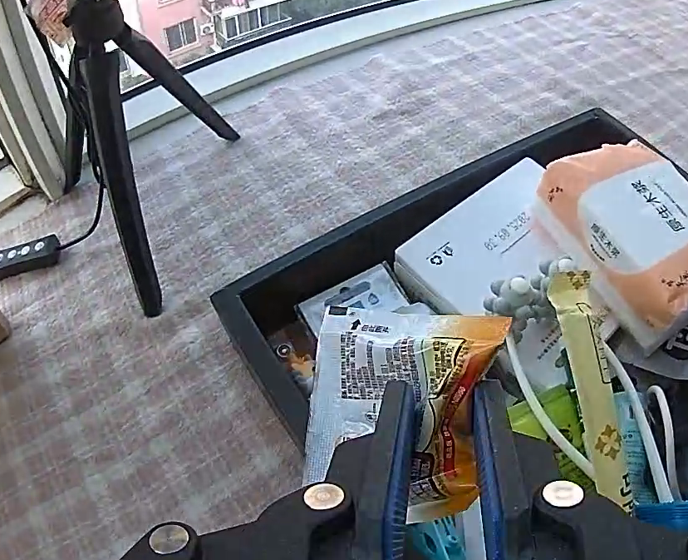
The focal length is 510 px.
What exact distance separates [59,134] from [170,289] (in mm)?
179

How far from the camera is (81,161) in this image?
1.196 ft

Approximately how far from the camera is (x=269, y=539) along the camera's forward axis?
0.233 feet

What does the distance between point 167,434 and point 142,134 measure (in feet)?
0.91

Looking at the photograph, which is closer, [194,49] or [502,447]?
[502,447]

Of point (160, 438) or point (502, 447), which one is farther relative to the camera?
point (160, 438)

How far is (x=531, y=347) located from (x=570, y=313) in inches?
2.64

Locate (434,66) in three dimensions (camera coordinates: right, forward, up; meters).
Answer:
(0.085, 0.474, 0.214)

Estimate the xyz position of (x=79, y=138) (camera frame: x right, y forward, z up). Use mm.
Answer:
(-201, 333, 99)

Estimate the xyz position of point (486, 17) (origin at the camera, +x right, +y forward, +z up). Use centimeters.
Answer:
(16.3, 54.8, 32.1)

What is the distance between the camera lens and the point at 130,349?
301 millimetres

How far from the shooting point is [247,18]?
0.45m

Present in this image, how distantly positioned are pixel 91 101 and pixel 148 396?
6.71 inches

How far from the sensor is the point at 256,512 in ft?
0.79

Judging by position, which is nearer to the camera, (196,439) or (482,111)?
(196,439)

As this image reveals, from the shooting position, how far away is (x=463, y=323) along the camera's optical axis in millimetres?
122

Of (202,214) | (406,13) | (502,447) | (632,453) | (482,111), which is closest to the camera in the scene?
(502,447)

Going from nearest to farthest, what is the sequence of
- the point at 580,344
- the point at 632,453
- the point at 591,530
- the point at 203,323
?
1. the point at 591,530
2. the point at 580,344
3. the point at 632,453
4. the point at 203,323

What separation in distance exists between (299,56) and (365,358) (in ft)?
1.36

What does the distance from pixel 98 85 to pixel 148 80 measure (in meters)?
0.20

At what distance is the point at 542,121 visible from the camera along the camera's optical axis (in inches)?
16.37

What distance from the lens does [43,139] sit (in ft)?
1.13

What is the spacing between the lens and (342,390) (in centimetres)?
12.7
